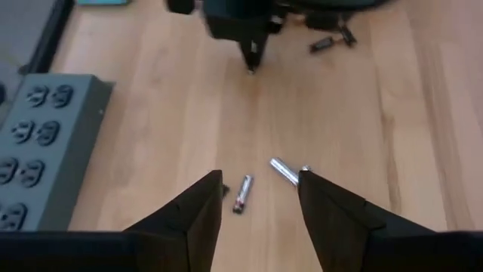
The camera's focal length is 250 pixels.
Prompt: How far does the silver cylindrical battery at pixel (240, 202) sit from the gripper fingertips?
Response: 15.8 cm

